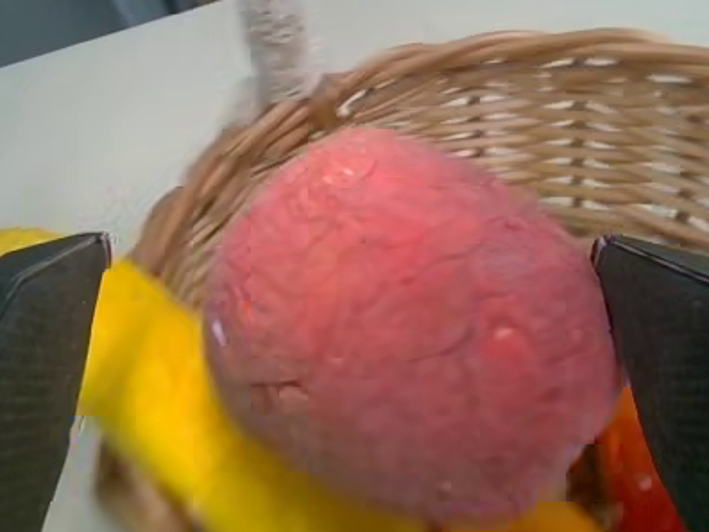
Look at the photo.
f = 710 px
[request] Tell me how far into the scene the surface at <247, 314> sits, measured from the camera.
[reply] about 0.114 metres
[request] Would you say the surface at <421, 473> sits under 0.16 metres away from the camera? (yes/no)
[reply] yes
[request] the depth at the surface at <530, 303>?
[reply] about 0.099 metres
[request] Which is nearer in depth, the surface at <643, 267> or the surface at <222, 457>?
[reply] the surface at <643, 267>
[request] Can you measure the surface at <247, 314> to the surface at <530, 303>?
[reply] about 0.044 metres
